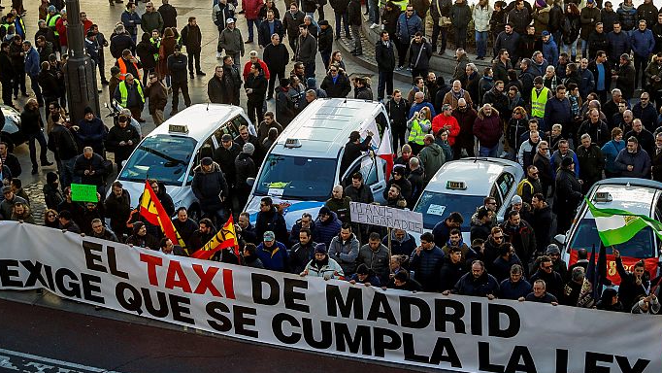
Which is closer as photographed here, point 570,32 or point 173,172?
point 173,172

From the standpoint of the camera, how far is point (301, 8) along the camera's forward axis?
104 ft

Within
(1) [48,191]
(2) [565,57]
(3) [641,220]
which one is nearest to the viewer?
(3) [641,220]

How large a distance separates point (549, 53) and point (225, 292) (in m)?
10.9

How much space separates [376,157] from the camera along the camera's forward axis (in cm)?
2001

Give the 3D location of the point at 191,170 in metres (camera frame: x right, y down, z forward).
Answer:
(-2.28, -0.26, 19.71)

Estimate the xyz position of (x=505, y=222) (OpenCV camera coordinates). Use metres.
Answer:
(2.44, 0.51, 16.85)

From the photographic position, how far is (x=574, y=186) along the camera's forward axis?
18.5m

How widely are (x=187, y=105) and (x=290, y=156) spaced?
6546 mm

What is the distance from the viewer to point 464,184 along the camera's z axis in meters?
18.2

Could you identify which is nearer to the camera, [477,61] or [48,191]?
[48,191]

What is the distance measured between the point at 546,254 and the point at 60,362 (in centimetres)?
634

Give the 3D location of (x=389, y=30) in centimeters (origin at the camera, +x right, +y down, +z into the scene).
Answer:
(132, -349, 2691)

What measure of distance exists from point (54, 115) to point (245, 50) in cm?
1004

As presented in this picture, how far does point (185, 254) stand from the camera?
54.7 feet

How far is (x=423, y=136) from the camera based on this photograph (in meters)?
20.8

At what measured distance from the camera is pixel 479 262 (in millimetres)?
14631

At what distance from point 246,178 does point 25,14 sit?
54.7ft

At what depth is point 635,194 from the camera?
17.7 meters

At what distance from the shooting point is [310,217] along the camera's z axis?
1688 cm

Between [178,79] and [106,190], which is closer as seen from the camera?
[106,190]

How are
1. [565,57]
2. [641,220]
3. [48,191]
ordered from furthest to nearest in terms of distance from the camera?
[565,57], [48,191], [641,220]

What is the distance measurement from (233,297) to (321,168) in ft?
13.2
